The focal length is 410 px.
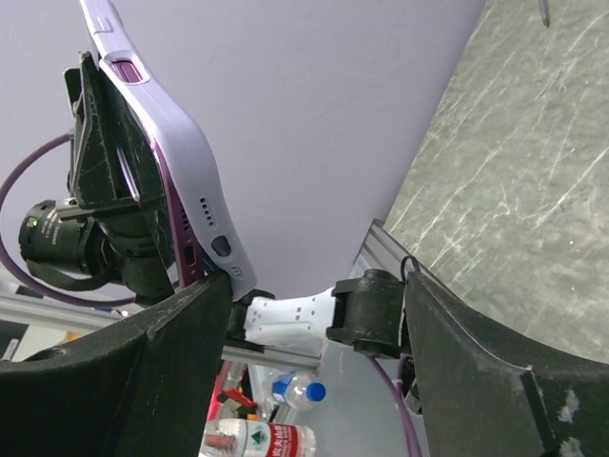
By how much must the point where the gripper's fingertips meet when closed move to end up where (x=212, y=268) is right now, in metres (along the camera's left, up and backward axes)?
(0.037, 0.004, -0.001)

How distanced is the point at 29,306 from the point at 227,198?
341 mm

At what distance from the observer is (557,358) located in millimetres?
69

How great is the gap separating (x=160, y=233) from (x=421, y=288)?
22.0cm

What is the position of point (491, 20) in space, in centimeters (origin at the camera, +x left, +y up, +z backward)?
(-28.3, 31.5, -60.1)

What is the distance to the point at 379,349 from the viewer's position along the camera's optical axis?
41.9 cm

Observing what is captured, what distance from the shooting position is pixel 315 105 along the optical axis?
0.666 metres

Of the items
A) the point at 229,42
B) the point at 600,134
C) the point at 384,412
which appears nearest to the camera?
the point at 600,134

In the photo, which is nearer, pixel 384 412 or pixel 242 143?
pixel 384 412

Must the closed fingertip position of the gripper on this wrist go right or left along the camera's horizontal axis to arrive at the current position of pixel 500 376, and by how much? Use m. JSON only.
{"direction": "right", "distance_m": 0.025}

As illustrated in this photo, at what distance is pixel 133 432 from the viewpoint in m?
0.080

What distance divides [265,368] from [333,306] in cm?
63.4

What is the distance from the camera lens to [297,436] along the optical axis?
0.699 m

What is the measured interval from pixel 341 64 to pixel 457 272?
0.371 meters

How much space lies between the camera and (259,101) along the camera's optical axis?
653 millimetres

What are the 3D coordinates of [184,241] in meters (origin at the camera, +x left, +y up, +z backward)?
(0.041, -0.004, -0.146)

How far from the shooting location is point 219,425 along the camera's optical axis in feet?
2.168

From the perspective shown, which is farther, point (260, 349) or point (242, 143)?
point (242, 143)

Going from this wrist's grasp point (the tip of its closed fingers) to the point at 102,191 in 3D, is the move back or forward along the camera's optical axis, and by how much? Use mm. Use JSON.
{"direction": "forward", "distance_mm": 90}

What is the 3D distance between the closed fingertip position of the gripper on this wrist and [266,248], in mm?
598

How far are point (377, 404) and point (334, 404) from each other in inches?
5.23

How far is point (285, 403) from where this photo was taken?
0.759 m

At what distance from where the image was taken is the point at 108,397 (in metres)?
0.071

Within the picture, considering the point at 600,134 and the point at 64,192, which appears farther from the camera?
the point at 64,192

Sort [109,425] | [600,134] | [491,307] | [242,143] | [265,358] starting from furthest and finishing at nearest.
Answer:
[265,358] → [242,143] → [491,307] → [600,134] → [109,425]

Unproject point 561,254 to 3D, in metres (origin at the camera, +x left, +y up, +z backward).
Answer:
(-0.246, -0.025, -0.377)

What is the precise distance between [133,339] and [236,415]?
3.397ft
